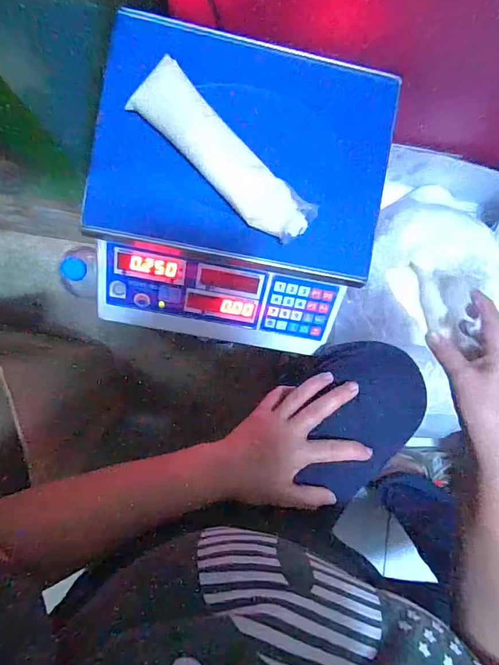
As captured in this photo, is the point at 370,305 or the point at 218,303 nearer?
the point at 218,303

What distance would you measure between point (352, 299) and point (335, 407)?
0.300 m

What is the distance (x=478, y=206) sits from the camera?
818 mm

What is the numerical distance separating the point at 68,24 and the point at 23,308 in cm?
52.8

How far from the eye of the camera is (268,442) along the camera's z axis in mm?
409

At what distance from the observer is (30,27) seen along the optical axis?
720 millimetres

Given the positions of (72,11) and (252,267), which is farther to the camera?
(72,11)

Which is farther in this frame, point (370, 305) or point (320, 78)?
point (370, 305)

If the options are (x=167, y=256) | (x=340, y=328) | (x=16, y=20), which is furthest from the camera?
(x=16, y=20)

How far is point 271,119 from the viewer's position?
0.465 metres

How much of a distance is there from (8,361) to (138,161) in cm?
24.0

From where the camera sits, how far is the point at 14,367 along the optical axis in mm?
423

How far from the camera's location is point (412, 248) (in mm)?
673

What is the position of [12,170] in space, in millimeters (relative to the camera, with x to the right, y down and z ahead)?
(-453, -310, 799)

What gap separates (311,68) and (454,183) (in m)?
0.502

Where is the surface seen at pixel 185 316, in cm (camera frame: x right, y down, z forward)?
(-7.6, -1.9, 49.2)

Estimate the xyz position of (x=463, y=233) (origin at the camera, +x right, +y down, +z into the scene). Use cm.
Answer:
(35.2, -16.3, 67.5)

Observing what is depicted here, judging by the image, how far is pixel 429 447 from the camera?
32.91 inches

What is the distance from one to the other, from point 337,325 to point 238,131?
315 mm

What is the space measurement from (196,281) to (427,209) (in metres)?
0.424

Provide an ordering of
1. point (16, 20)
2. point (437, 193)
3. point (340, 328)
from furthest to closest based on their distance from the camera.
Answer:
point (437, 193) → point (16, 20) → point (340, 328)

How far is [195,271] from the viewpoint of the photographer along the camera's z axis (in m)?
0.461

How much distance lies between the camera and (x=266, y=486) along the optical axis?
1.293ft
